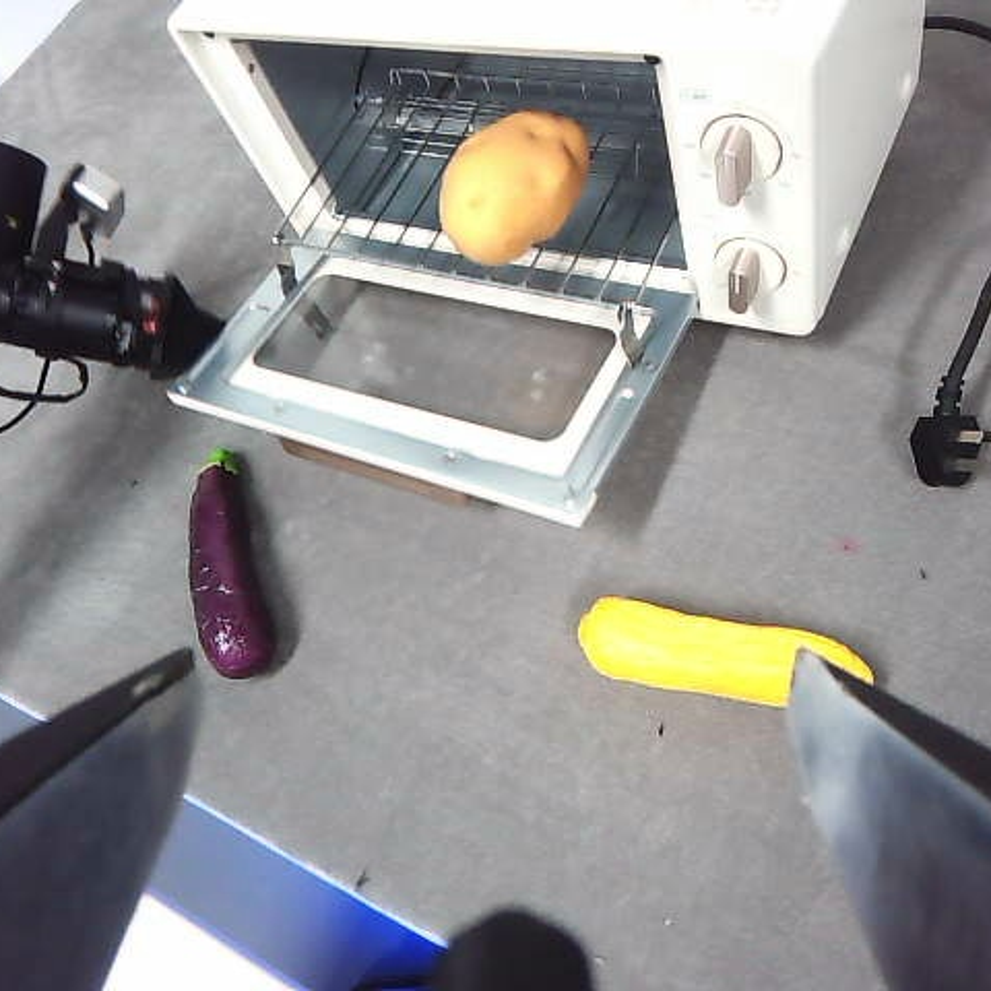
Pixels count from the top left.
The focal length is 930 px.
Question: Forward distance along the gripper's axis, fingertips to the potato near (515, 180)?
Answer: That'd be 0.368 meters.

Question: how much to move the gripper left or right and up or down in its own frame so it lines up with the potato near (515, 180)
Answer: Move 0.010 meters right and 0.050 meters up.

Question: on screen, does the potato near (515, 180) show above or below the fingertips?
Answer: The potato near (515, 180) appears above the fingertips in the photo.

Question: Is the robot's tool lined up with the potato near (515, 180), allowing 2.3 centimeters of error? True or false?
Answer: false

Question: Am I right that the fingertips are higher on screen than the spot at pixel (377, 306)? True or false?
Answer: False.

